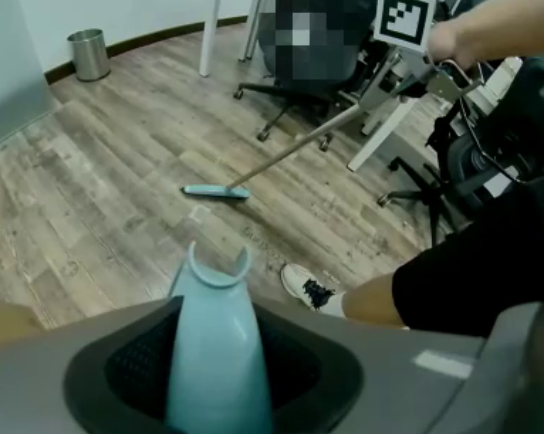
**Work out which of pixel (x=350, y=125) and the metal bin @ (x=88, y=54) is closer to the camera.**
The metal bin @ (x=88, y=54)

**Pixel (x=94, y=287) is how far from the camera?**
529mm

**Please verify whether the lens is less than 3000mm from pixel (x=358, y=187).**
Yes

**In this picture, how far from the camera is pixel (x=298, y=183)?**
1058mm

**Tell me if pixel (x=104, y=301) is beyond 1300mm from the camera.**
No

